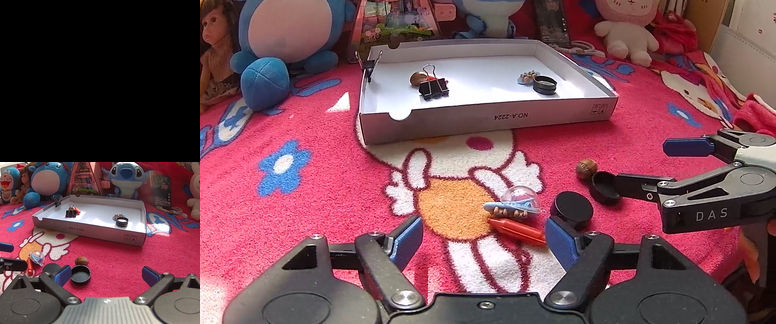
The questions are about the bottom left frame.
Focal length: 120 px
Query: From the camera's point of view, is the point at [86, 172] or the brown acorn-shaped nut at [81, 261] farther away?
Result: the point at [86, 172]
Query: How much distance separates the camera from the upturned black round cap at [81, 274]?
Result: about 18.1 centimetres
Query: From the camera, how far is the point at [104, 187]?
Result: about 46.4 centimetres
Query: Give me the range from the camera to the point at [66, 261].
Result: about 20.9 centimetres
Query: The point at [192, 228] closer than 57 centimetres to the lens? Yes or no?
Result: yes
